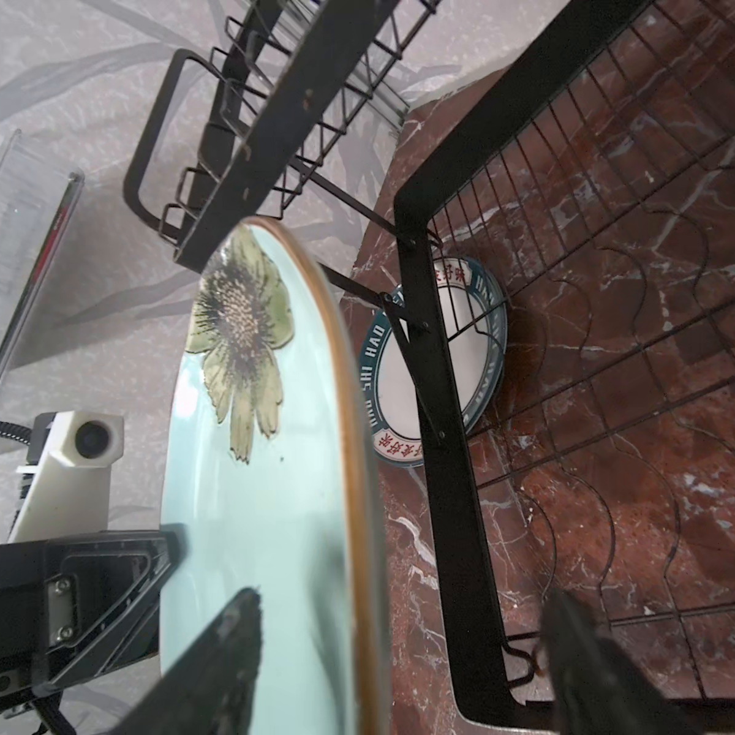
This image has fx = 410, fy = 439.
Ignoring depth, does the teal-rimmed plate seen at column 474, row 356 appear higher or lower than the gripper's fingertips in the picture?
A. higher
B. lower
A
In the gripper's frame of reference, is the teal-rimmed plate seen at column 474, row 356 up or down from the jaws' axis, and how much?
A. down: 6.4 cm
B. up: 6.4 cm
A
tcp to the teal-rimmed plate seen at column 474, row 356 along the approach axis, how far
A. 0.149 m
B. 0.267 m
B
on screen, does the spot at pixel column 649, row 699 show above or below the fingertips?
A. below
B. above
A
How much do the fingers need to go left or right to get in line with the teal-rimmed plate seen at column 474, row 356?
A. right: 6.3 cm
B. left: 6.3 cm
A
